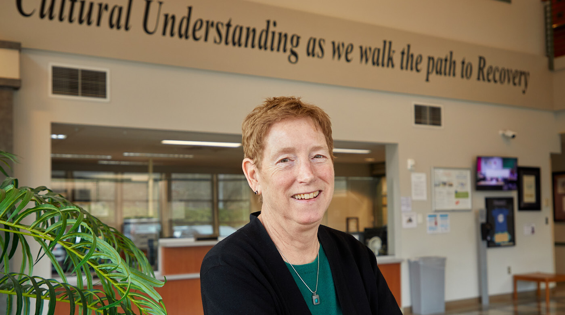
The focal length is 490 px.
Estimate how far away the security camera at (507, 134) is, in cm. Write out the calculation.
Edges: (498, 131), (516, 136)
Actual size: about 28.0 cm
Size in pixels = sqrt((516 - 498)^2 + (136 - 131)^2) = 19 px
Depth = focal length * actual size / size in pixels = 490 * 28.0 / 19 = 722.1 cm
